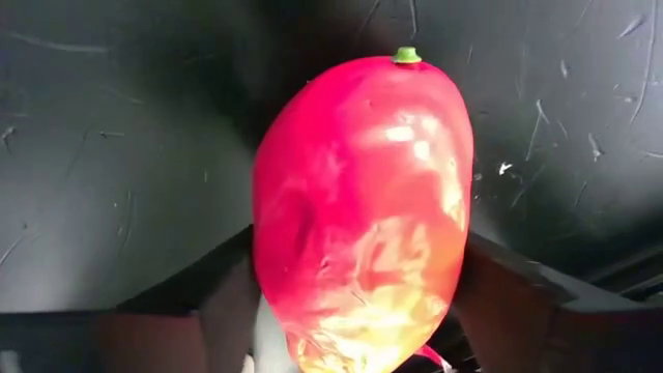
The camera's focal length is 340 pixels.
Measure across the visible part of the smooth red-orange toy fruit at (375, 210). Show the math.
Physical size ~ 5.3 cm
Opposite edges: (253, 210), (469, 210)
Size in the image = 469 - 253 = 216 px
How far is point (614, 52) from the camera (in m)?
0.103
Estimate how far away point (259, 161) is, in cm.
8.4
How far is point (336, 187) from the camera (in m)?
0.072
